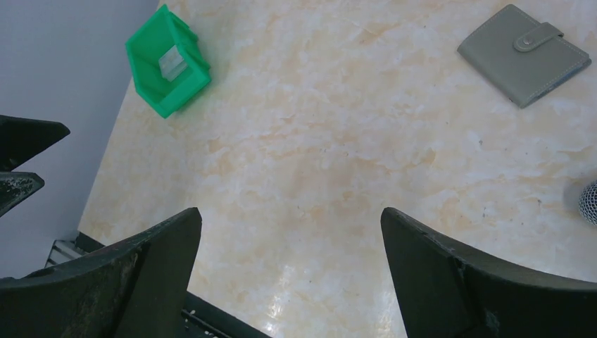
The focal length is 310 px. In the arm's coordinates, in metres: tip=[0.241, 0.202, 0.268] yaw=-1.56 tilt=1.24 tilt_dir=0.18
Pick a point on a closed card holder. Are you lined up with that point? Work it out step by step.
Closed card holder: pixel (524, 55)
Where the gripper would land if lowered straight down: (390, 249)
Gap right in the image: about 0.171 m
Gap up in the image: about 0.198 m
Image right, in the arm's axes = (cos(yaw), sin(yaw)) = (cos(-1.56), sin(-1.56)) = (0.011, -1.000)
Image up, in the arm's axes = (-sin(yaw), cos(yaw)) = (1.000, 0.011)
Move = gap right * image right + gap up * image up = 0.171 * (0.011, -1.000) + 0.198 * (1.000, 0.011) = (0.200, -0.169) m
New position = tip + move = (0.241, 0.202) + (0.200, -0.169) = (0.441, 0.033) m
Length of the move = sqrt(0.200^2 + (-0.169)^2) = 0.262 m
Lined up (within 0.02 m)? 0.262 >= 0.02, so no
